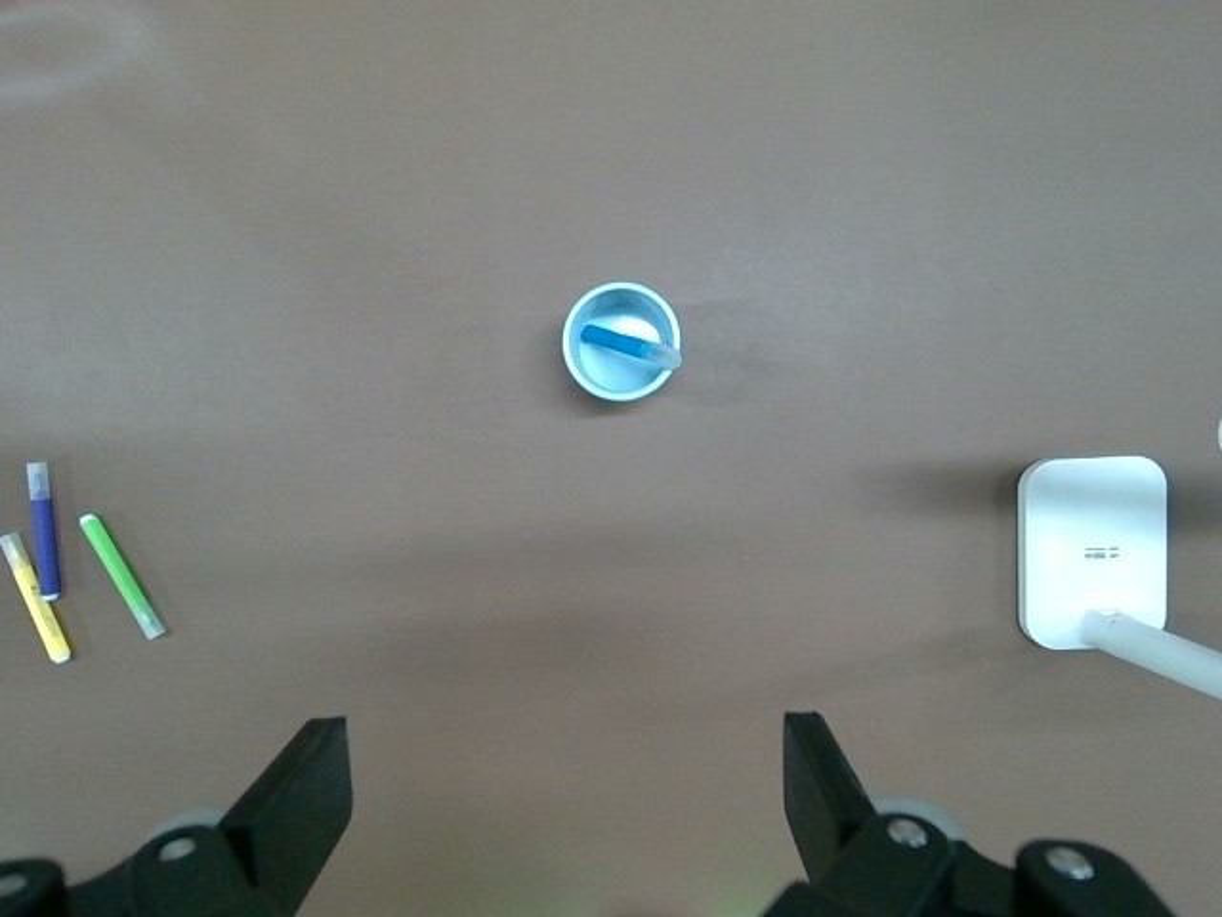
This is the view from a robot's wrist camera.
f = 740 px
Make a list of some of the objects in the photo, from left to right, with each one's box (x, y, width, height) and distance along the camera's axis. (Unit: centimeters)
1. yellow marker: [0, 533, 71, 130], 70.2 cm
2. dark blue marker: [27, 462, 34, 138], 69.5 cm
3. green marker: [80, 514, 84, 126], 69.2 cm
4. light blue cup: [561, 283, 121, 118], 61.4 cm
5. light blue marker: [580, 325, 102, 46], 56.3 cm
6. white desk lamp: [1018, 457, 204, 242], 63.7 cm

